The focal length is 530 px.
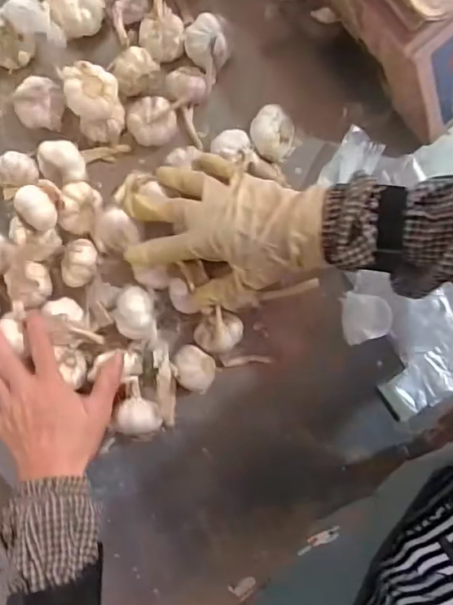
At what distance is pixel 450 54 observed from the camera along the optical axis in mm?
464

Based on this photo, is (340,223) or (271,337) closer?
(340,223)

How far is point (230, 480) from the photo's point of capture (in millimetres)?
557

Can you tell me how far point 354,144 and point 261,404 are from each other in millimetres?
277

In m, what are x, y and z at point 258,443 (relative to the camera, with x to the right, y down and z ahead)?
(0.034, 0.151, 0.555)

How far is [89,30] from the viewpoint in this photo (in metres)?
0.52

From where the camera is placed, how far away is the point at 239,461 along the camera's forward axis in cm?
55.9

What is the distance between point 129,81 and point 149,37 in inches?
1.84

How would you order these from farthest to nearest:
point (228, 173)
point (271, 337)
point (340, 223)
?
1. point (271, 337)
2. point (228, 173)
3. point (340, 223)

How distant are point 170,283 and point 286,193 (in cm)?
13.9

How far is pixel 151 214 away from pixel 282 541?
14.28 inches

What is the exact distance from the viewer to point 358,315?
1.715 feet

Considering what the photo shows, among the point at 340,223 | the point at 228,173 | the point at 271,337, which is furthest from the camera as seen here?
the point at 271,337

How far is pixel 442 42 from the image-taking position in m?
0.46

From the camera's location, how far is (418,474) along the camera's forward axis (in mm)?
321

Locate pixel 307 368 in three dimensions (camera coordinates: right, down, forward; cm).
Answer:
(8.4, 6.9, 54.7)

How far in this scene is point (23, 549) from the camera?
1.315ft

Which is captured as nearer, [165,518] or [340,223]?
[340,223]

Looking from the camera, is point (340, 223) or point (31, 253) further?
point (31, 253)

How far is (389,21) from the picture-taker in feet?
1.50

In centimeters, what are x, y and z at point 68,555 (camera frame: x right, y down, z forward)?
(-12.7, 20.3, 40.9)

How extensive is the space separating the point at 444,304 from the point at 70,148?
396 millimetres

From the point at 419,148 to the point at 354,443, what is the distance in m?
0.30
